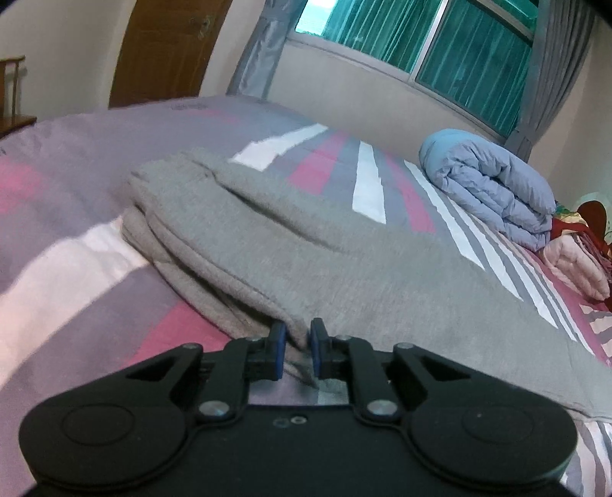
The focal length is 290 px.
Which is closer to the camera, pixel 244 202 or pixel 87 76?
pixel 244 202

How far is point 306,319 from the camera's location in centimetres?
16.3

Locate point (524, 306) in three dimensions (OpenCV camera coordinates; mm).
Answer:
(343, 66, 331)

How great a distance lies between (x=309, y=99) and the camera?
4.790 feet

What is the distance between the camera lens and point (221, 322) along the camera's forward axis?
159mm

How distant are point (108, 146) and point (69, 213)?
17.4cm

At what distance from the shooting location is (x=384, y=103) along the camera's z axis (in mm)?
1423

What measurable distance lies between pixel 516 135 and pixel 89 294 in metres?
2.059

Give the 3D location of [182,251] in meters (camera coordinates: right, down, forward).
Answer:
(-0.073, -0.007, 0.169)

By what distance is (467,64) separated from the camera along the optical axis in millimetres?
1219

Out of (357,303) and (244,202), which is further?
(244,202)

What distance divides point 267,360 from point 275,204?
6.87 inches

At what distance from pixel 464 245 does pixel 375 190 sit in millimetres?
194

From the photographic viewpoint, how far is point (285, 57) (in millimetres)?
1341

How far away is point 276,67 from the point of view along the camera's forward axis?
4.445ft

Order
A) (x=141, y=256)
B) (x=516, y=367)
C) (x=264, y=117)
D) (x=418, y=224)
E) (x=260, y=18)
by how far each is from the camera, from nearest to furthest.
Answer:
(x=141, y=256)
(x=516, y=367)
(x=418, y=224)
(x=264, y=117)
(x=260, y=18)

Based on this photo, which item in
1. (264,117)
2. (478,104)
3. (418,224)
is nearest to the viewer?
(418,224)

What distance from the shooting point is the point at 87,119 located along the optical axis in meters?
0.335

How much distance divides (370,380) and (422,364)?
0.026 m

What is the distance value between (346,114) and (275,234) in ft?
5.029

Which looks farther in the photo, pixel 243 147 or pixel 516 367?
pixel 243 147

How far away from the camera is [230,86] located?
4.408 feet

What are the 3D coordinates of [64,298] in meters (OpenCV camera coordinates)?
(-0.139, 0.021, 0.126)
